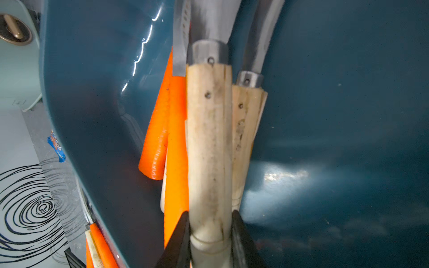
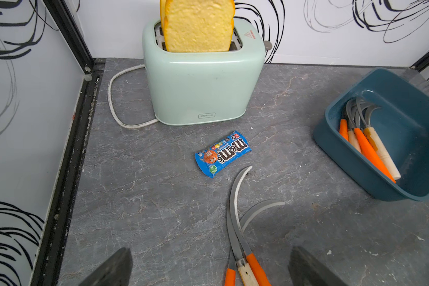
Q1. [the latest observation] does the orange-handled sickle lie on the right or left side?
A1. Right.

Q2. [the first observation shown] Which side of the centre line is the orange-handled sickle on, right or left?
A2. Left.

